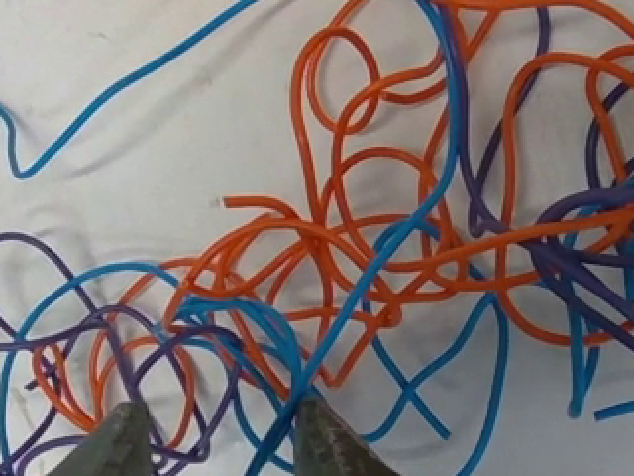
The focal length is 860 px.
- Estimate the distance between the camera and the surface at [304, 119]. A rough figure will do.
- 194 mm
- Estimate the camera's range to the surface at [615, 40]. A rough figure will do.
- 166 mm
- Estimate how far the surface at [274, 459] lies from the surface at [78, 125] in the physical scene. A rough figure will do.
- 101 mm
